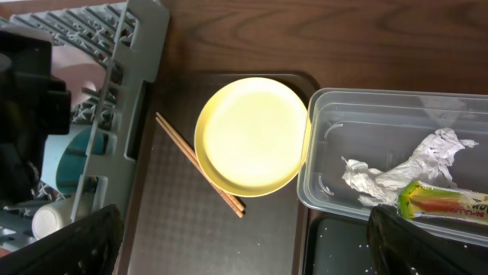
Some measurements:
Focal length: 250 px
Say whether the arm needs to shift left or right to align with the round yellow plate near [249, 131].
right
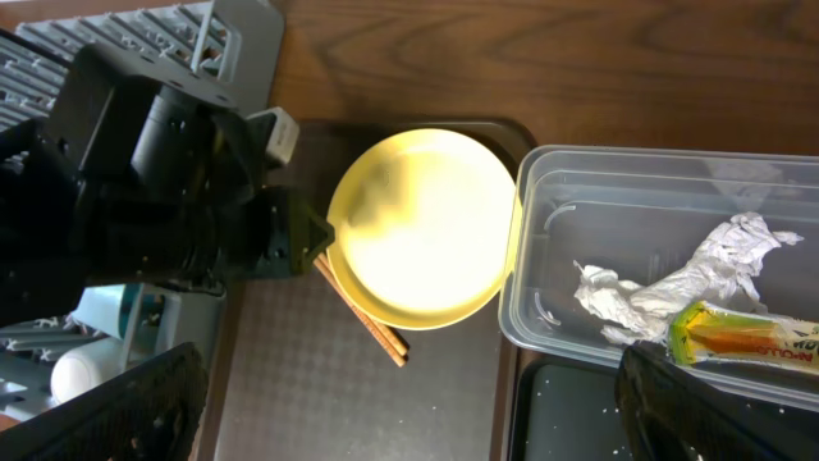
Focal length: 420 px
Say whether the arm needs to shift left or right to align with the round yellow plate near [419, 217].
right
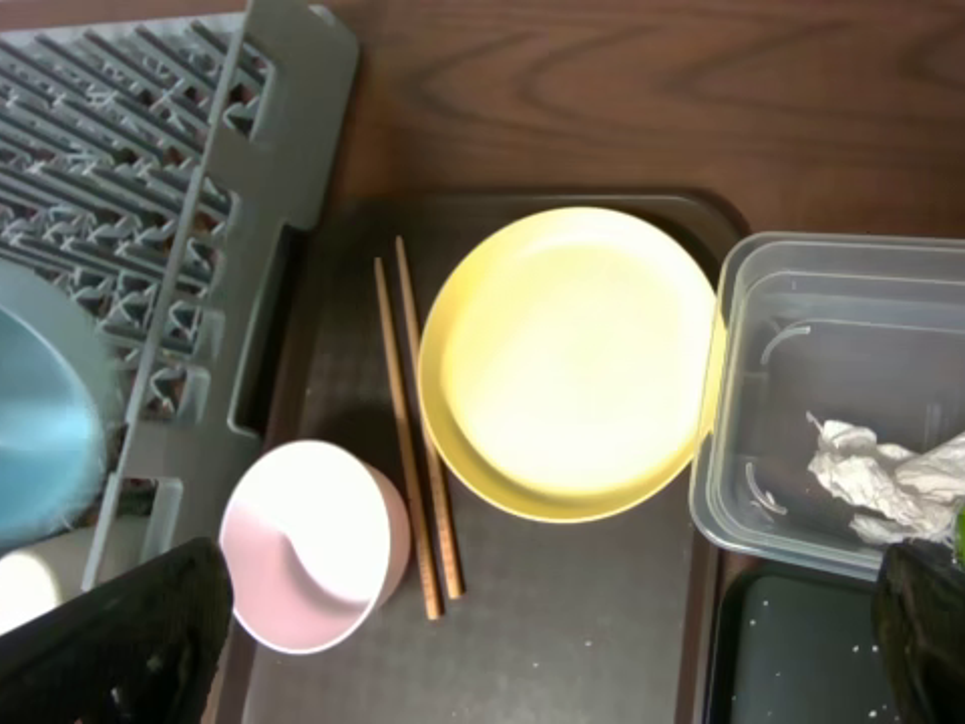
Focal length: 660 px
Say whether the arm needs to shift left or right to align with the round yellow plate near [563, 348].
right
